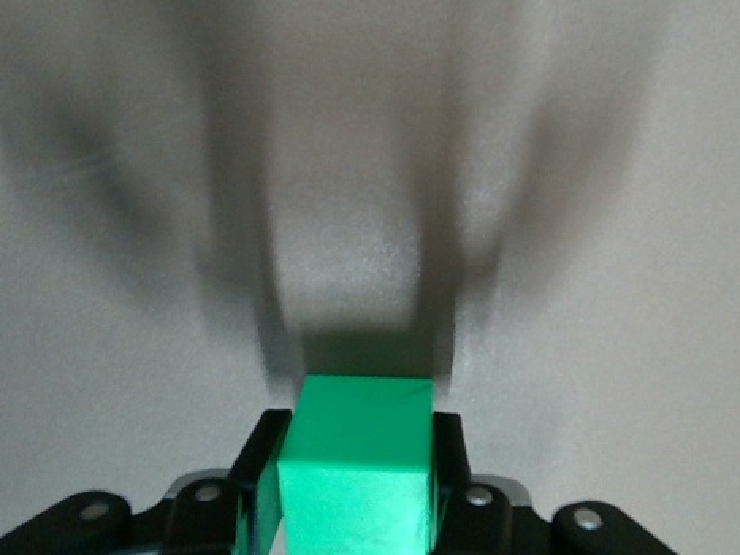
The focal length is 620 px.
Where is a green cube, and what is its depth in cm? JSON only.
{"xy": [355, 457], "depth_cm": 13.0}
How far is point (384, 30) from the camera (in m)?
0.127
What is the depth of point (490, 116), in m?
0.134
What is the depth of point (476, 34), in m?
0.127
